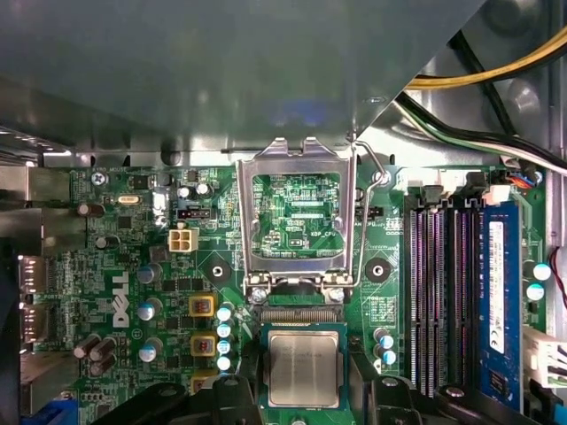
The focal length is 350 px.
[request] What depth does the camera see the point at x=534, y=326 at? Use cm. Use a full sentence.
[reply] Along the camera's viewing axis, the point at x=534, y=326 is 16.4 cm out.
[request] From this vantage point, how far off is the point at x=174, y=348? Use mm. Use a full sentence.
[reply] The range from the camera to the point at x=174, y=348 is 165 mm.
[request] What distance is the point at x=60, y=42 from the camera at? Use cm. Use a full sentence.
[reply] The distance from the camera to the point at x=60, y=42 is 6.4 cm.
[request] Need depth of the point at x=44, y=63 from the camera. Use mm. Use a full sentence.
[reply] The point at x=44, y=63 appears at a camera distance of 73 mm.
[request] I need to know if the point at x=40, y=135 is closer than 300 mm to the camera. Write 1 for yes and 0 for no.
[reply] 1
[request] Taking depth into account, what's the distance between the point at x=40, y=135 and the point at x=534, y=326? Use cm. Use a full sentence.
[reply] The direct distance between the point at x=40, y=135 and the point at x=534, y=326 works out to 23.3 cm.
